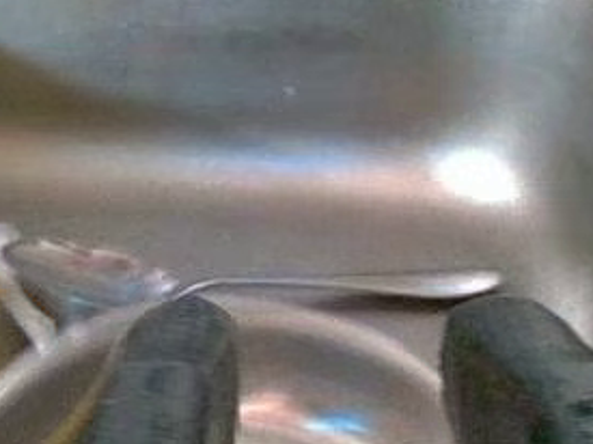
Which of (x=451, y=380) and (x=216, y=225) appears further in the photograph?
(x=216, y=225)

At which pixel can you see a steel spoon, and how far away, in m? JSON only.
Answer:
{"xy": [225, 281], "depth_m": 0.323}

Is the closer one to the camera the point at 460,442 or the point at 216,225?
the point at 460,442

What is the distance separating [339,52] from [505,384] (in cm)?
24.9

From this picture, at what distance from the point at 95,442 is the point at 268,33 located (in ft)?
0.855

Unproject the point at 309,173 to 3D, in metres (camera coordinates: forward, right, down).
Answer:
(0.344, 0.005, -0.019)

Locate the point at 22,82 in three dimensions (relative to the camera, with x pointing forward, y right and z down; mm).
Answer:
(333, -105, -53)

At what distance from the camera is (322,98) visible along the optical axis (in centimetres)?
32.9

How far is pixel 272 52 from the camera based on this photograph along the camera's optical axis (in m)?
0.318

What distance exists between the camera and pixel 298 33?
1.022ft

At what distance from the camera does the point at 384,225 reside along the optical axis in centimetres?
33.7

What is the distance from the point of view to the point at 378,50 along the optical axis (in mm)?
313

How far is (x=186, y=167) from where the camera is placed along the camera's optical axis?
1.138ft

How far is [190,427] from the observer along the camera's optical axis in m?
0.069

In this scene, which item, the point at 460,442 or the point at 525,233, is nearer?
the point at 460,442

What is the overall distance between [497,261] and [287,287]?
0.077m

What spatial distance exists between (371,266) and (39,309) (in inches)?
4.93

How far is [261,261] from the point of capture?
0.332 metres
